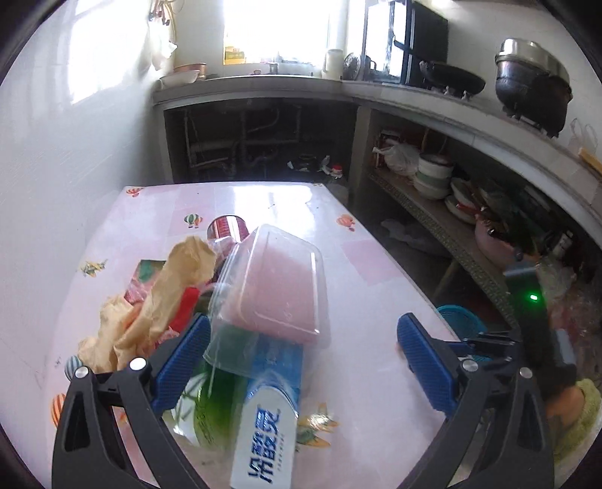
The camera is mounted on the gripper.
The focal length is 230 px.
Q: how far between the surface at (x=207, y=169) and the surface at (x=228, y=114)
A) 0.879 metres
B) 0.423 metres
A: B
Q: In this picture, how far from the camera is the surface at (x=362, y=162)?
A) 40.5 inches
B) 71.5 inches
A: A
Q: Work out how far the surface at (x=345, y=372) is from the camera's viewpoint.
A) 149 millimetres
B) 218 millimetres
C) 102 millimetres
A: B
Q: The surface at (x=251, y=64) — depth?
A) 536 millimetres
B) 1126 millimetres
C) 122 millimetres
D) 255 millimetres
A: B
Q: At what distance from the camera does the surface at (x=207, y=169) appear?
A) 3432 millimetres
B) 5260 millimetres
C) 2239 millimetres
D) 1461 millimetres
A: D
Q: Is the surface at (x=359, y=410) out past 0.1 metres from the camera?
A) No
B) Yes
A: B
